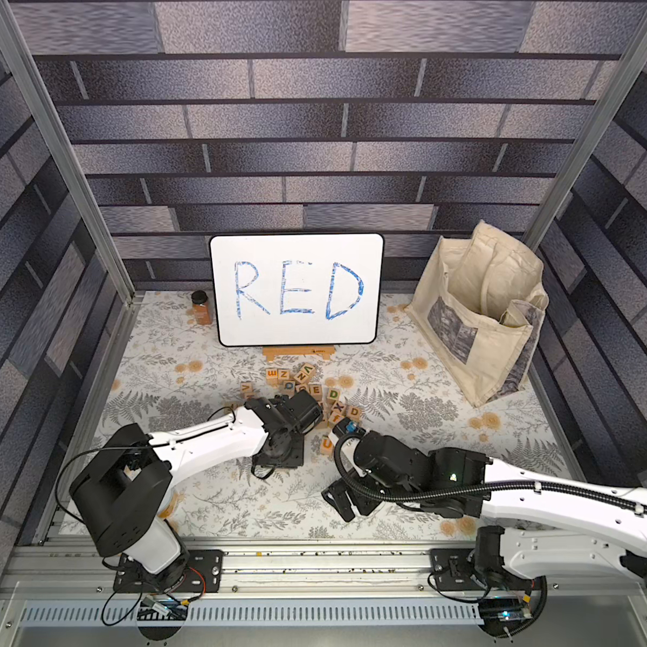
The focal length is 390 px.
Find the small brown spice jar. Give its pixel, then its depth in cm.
(201, 308), 110.0 cm
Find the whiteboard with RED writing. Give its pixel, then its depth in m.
(270, 289), 0.979 m
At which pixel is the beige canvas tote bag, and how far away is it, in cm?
(479, 300), 105.5 cm
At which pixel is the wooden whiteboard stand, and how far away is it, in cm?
(270, 351), 104.7 cm
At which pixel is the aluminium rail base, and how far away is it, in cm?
(596, 596), 76.4 cm
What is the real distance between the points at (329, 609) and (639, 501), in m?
0.54
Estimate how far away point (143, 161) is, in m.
0.94
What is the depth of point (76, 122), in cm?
87.1
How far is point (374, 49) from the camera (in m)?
0.78
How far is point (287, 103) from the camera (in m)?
0.85
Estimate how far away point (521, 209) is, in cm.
105.3
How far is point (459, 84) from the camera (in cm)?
83.0
